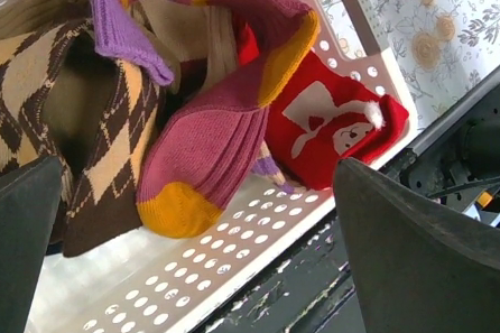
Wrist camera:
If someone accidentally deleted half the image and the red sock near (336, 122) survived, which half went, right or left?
Left
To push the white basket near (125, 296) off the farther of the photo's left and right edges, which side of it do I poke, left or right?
Left
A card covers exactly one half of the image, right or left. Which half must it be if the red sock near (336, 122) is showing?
Left
